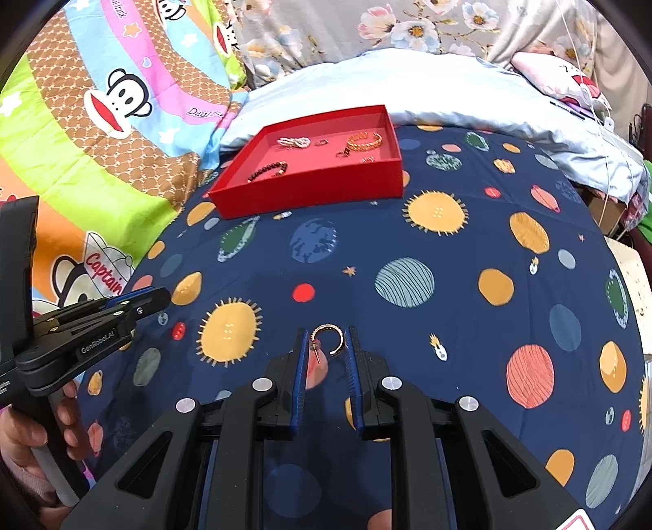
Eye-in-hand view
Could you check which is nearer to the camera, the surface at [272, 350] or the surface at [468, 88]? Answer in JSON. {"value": "surface at [272, 350]"}
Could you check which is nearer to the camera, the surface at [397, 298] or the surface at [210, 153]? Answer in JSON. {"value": "surface at [397, 298]"}
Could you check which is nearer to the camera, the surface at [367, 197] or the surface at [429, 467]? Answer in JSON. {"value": "surface at [429, 467]"}
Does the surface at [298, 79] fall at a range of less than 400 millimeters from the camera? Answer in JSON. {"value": false}
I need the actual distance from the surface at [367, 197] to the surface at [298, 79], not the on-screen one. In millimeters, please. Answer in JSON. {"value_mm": 882}
